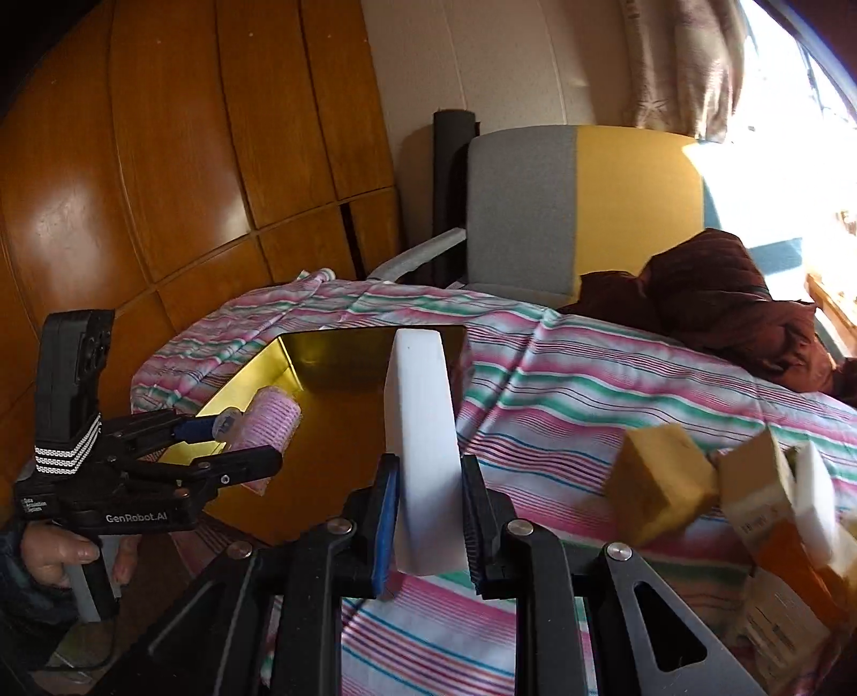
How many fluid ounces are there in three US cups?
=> Three US cups hold 24 US fluid ounces.
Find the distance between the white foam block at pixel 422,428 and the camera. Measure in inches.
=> About 4.7 inches.
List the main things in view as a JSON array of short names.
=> ["white block", "shiny gold box", "pink cylindrical item", "striped cloth", "chair", "dark reddish-brown cloth", "tan block", "small boxes", "curtain", "wood panels", "black grippers", "hand"]
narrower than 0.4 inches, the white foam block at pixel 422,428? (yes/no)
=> No.
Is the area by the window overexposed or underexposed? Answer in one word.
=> Overexposed
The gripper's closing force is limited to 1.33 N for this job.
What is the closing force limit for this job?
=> The closing force limit is 1.33 N.
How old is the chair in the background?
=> The photo can't show how old the chair is.
